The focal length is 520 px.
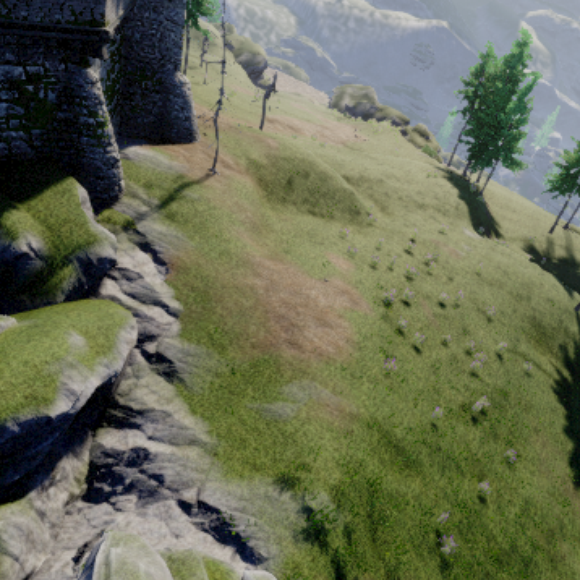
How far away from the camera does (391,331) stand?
2512 cm

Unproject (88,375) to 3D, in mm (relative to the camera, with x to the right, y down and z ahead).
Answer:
(-5891, 2604, 15692)

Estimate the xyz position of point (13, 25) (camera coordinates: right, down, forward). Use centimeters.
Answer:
(-938, -887, 2067)

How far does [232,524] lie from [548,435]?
1942cm

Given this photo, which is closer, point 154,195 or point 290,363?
point 290,363

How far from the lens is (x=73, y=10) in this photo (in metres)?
21.9

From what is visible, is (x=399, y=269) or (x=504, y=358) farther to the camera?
(x=399, y=269)

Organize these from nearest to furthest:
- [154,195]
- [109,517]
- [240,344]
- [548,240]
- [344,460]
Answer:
[109,517], [344,460], [240,344], [154,195], [548,240]

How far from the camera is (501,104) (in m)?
49.4

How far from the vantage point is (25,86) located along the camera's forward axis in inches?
879

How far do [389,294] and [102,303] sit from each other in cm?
1387

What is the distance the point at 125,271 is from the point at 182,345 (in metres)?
4.50

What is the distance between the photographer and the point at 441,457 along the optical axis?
19789 mm

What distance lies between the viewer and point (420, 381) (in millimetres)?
23072

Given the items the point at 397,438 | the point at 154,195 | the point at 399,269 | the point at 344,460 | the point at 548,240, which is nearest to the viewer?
the point at 344,460

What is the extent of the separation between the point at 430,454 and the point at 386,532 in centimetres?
494

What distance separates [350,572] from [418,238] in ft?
86.3

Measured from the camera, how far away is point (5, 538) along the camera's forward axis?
1180cm

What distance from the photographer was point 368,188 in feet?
136

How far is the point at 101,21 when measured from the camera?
22.9m

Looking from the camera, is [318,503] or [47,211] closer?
[318,503]

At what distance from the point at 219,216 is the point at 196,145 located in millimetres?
8223

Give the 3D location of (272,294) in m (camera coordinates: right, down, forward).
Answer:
(-0.66, 0.31, 23.41)
